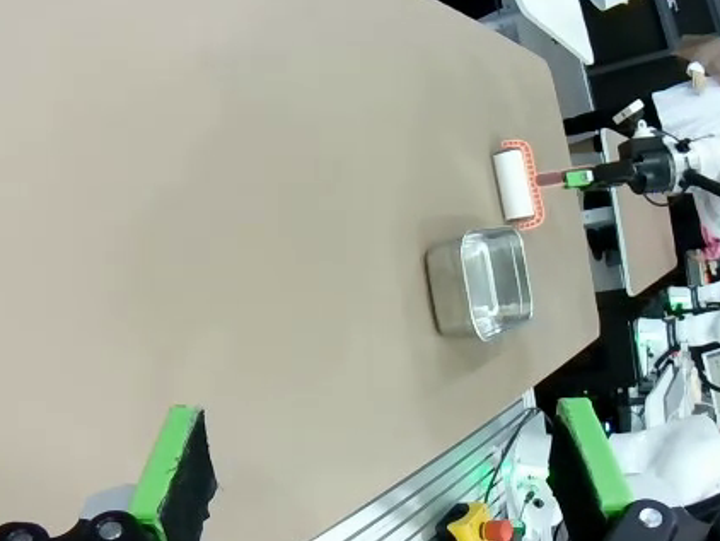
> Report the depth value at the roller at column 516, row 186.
893 millimetres
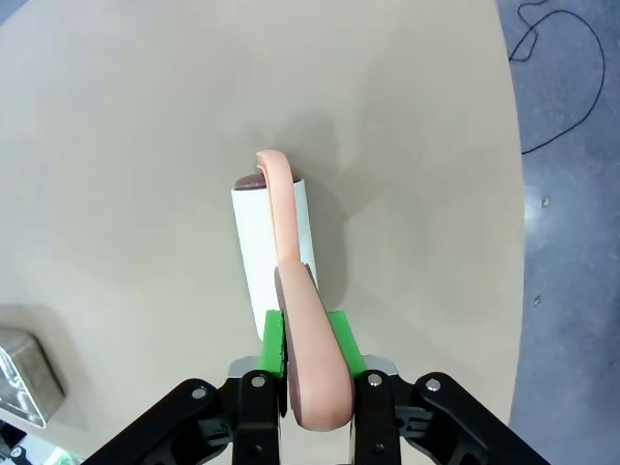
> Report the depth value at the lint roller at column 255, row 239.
214 millimetres
